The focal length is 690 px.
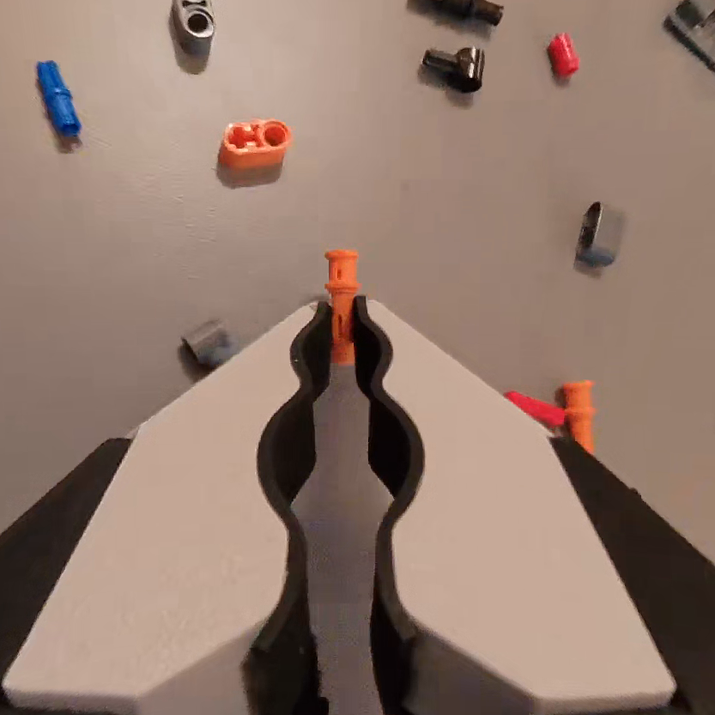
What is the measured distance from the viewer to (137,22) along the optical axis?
0.509 feet

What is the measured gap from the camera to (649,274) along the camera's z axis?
187mm

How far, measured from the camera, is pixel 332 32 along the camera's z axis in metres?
0.169

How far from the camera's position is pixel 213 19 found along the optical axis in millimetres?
152

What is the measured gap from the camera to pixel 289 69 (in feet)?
0.540

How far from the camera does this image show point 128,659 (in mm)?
65

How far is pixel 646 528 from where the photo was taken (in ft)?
0.267

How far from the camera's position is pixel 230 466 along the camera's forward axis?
0.292 feet
